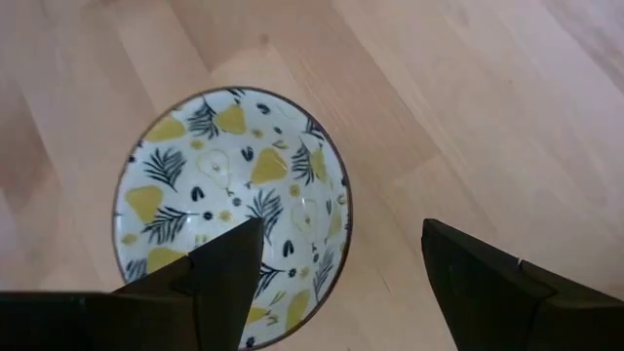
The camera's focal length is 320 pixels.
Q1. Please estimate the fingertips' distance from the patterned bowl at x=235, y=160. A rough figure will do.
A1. 4 inches.

